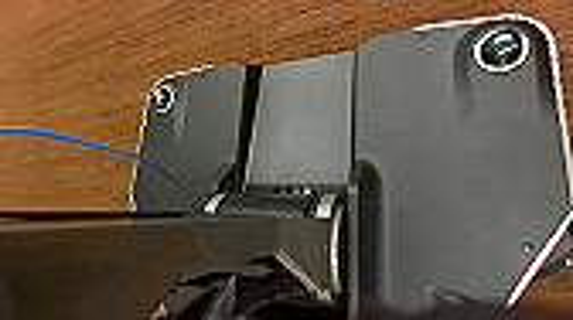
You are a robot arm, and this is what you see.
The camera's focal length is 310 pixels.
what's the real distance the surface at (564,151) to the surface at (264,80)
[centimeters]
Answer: 42.1 cm
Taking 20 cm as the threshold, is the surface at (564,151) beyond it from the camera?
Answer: yes
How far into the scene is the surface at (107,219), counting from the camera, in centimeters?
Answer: 15.6 cm
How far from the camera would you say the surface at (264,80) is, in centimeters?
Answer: 54.3 cm
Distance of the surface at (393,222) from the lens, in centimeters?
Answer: 38.8 cm
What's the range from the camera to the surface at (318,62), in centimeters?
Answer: 51.7 cm
